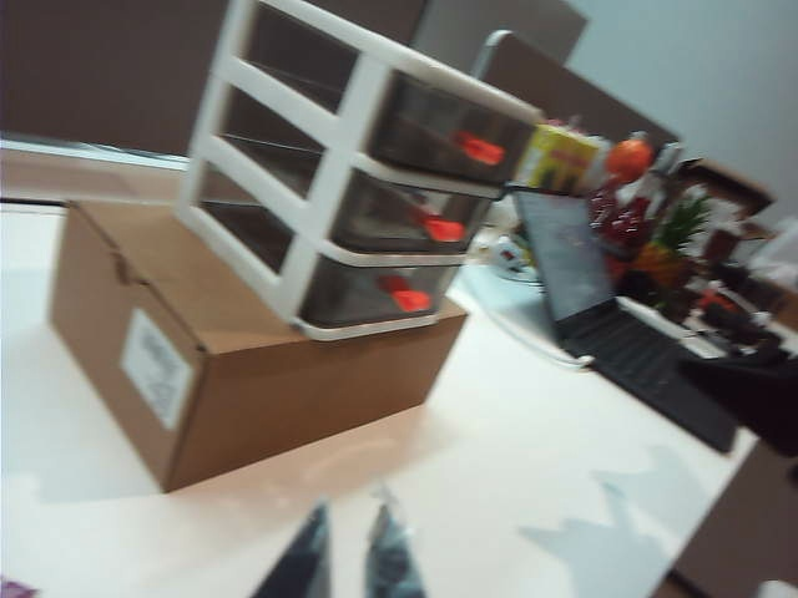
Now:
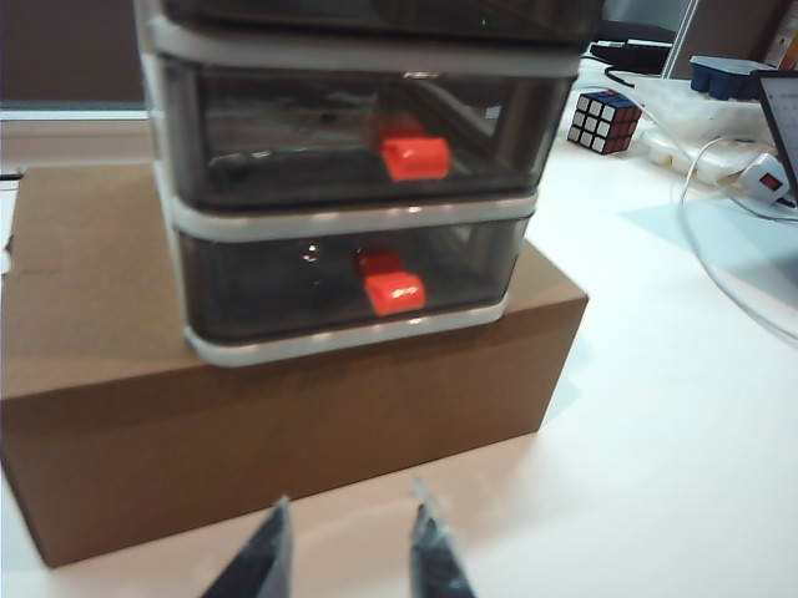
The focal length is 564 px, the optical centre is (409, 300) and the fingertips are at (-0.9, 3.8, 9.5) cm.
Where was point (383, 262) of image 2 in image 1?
[400, 284]
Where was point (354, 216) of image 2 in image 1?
[405, 257]
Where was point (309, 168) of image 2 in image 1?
[389, 231]
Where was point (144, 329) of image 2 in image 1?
[259, 318]
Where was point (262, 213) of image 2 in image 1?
[367, 252]
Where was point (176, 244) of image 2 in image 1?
[311, 265]
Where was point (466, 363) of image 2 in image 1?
[413, 349]
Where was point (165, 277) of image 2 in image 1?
[244, 288]
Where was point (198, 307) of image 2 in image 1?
[311, 304]
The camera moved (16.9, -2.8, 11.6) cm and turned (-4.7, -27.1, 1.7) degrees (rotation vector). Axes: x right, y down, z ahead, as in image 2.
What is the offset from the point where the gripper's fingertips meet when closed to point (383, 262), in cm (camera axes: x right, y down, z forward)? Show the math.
In image 1: (400, 284)
Lens distortion: small
Without the rotation = (400, 284) rotated by (4.7, 27.1, -1.7) degrees = (686, 228)
Disparity in x = 686 - 383 = 303 px
Pixels from centre = 686 - 409 = 277 px
Depth = (focal length · move right - pixels from centre · move ahead) / disparity = (564 · 16.9 - 277 · 11.6) / 303 = (9531.6 - 3213.2) / 303 = 6318.4 / 303 = 20.9 cm
Right of the camera = (x - centre x) · depth / focal length = (383 - 409) · 20.9 / 564 = -1.0 cm
Down from the camera = (y - centre y) · depth / focal length = (262 - 300) · 20.9 / 564 = -1.4 cm
Offset = (right, down, depth) - fingertips = (-1.0, -1.4, 20.9) - (-0.9, 3.8, 9.5) = (-0.1, -5.2, 11.4) cm
Would the fingertips close on that exact spot? no
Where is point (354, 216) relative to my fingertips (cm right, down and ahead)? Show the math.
In image 1: (405, 257)
Lens distortion: small
Without the rotation = (405, 257) rotated by (4.7, 27.1, -1.7) degrees = (692, 197)
Disparity in x = 692 - 354 = 338 px
Pixels from centre = 692 - 409 = 283 px
Depth = (focal length · move right - pixels from centre · move ahead) / disparity = (564 · 16.9 - 283 · 11.6) / 338 = (9531.6 - 3282.8) / 338 = 6248.8 / 338 = 18.5 cm
Right of the camera = (x - centre x) · depth / focal length = (354 - 409) · 18.5 / 564 = -1.8 cm
Down from the camera = (y - centre y) · depth / focal length = (216 - 300) · 18.5 / 564 = -2.8 cm
Offset = (right, down, depth) - fingertips = (-1.8, -2.8, 18.5) - (-0.9, 3.8, 9.5) = (-0.9, -6.6, 9.0) cm
Would the fingertips close on that exact spot? no
